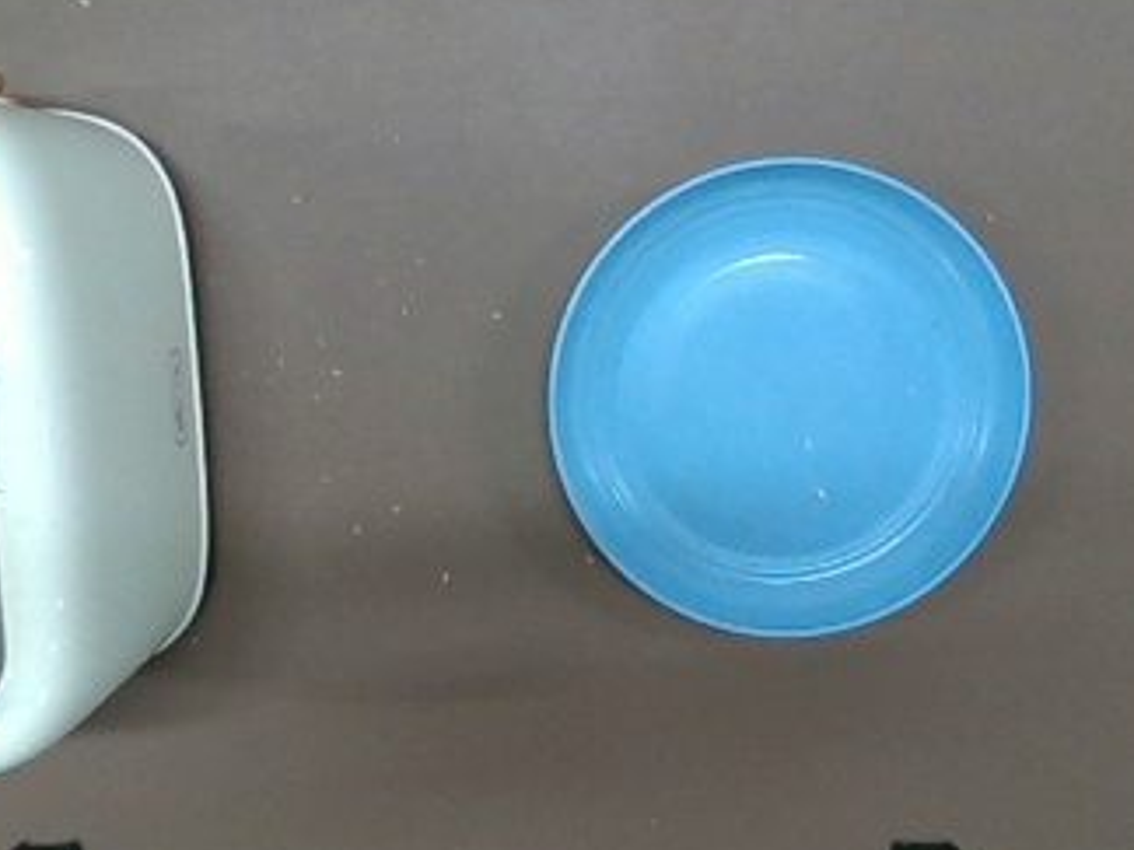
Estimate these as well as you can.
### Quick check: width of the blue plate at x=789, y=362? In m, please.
0.198 m.

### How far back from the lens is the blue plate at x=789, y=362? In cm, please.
57.3 cm.

